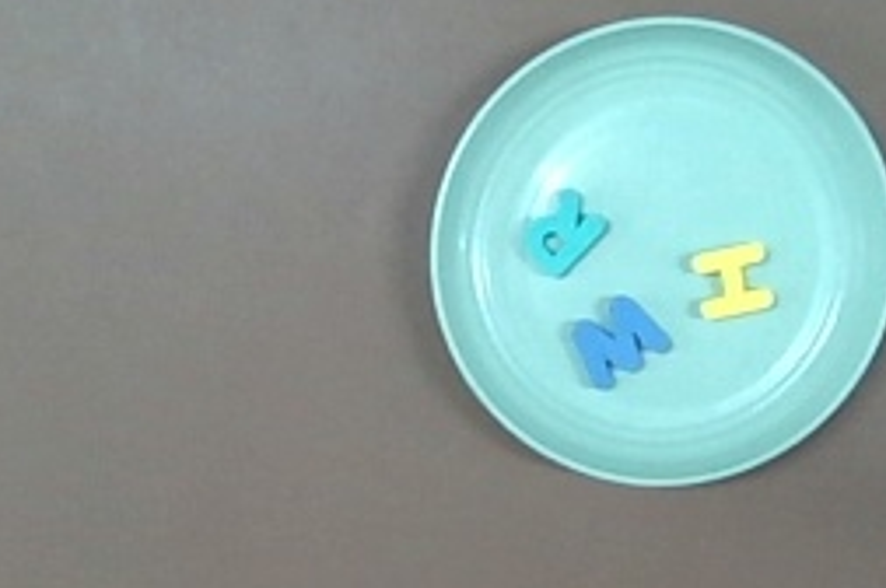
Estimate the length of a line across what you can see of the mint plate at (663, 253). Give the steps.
Physical size ≈ 20.0 cm
Edges: (665, 19), (665, 484)
Size in pixels = 484 - 19 = 465 px
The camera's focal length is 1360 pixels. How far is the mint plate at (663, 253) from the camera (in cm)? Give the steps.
Distance from the camera = focal length * physical size / size in pixels = 1360 * 20.0 / 465 = 58.5 cm
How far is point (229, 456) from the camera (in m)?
0.633
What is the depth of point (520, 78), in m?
0.574
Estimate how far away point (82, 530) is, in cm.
64.3
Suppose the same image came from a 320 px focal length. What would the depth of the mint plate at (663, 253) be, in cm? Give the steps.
Distance from the camera = focal length * physical size / size in pixels = 320 * 20.0 / 465 = 13.8 cm
